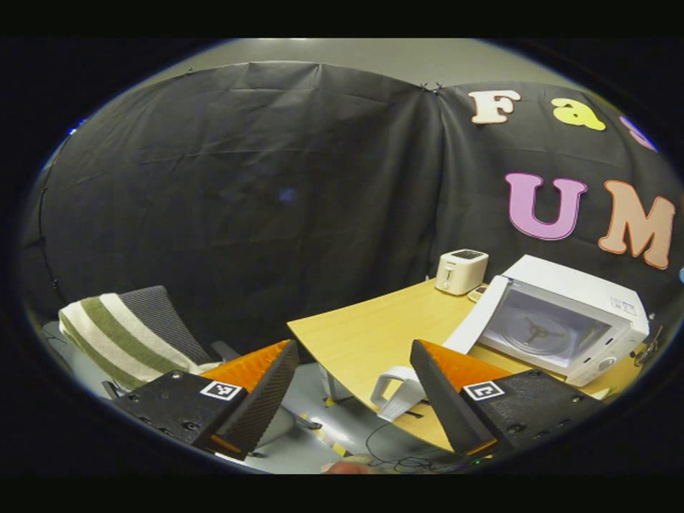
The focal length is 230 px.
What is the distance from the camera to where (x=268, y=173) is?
639 millimetres

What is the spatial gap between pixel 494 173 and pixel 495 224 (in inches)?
8.96

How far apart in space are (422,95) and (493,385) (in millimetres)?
1162

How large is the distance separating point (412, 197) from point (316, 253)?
0.462 m

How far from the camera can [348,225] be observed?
0.797 metres

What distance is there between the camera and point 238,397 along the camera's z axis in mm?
61

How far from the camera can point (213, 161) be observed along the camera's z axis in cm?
55.5

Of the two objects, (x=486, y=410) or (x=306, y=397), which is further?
(x=306, y=397)

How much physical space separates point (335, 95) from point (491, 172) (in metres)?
0.670

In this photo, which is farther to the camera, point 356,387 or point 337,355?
point 337,355

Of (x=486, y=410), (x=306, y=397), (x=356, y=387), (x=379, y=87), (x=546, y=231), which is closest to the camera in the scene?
(x=486, y=410)

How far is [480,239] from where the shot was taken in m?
0.785

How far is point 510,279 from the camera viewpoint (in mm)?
338

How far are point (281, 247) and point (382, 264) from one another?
418 mm

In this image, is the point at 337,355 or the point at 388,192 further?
the point at 388,192

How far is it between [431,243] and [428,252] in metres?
0.051

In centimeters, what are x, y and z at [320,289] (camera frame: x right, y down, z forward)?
(-8.1, 13.8, 82.6)

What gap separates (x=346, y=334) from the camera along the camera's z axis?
1.682 ft

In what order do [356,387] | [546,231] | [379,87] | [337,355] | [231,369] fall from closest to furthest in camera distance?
[231,369]
[356,387]
[337,355]
[546,231]
[379,87]

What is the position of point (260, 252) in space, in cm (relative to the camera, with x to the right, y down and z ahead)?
(-26.4, -1.5, 70.2)

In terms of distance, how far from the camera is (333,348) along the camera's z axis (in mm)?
463

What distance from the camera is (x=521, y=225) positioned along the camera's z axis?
618 mm

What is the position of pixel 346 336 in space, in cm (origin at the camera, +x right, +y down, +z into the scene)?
(0.9, 21.4, 50.4)
